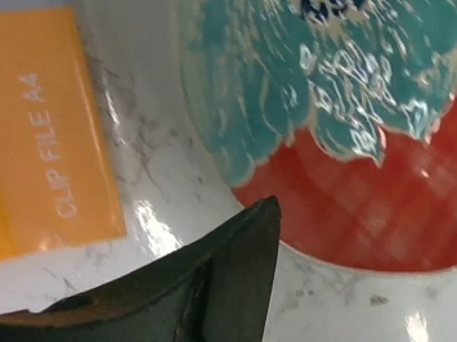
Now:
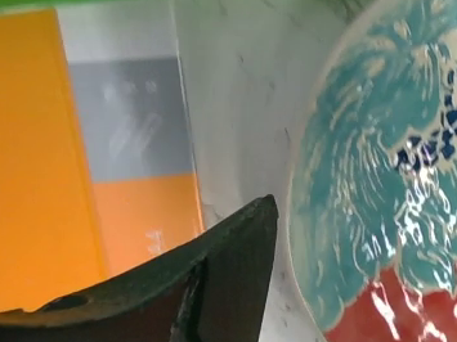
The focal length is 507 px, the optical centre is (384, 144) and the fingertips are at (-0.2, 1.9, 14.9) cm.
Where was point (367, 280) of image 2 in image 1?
[280, 140]
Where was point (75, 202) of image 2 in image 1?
out of view
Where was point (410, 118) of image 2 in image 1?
out of view
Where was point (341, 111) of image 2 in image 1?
out of view
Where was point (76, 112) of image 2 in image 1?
out of view
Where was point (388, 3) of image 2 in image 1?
out of view
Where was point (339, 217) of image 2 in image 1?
[240, 65]
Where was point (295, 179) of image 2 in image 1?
[180, 6]
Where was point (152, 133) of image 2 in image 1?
out of view
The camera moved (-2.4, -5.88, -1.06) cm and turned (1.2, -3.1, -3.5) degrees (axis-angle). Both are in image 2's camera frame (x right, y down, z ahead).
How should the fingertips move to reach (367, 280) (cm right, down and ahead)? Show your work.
Match in image 1: (280, 140)
Lens distortion: small
With the camera's turn undone = (280, 140) rotated by (-1.2, 3.1, 3.5) degrees = (308, 145)
Shift in y = 145 - 280 = -135 px
Pixels from centre = 145 - 144 = 1 px
Depth = (focal length × move down - pixels from centre × move ahead) / shift = (507 × (-5.88) - 1 × (-1.06)) / (-135) = (-2981.16 - (-1.06)) / (-135) = -2980.1 / (-135) = 22.1 cm
Right of the camera = (x - centre x) × depth / focal length = (367 - 384) × 22.1 / 507 = -0.7 cm
Down from the camera = (y - centre y) × depth / focal length = (280 - 144) × 22.1 / 507 = 5.9 cm
From the fingertips = (right, down, depth) - fingertips = (-0.7, 5.9, 22.1) - (-0.2, 1.9, 14.9) = (-0.5, 4.0, 7.2) cm
Between the fingers? no
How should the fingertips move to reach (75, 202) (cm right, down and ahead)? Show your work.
Match in image 1: out of view, so can't triangulate
Depth by eye ≈ 17.4 cm
Right of the camera ≈ -10.8 cm
Down from the camera ≈ 2.0 cm
From the fingertips = (right, down, depth) - fingertips = (-10.8, 2.0, 17.4) - (-0.2, 1.9, 14.9) = (-10.6, 0.1, 2.5) cm
Between the fingers? no
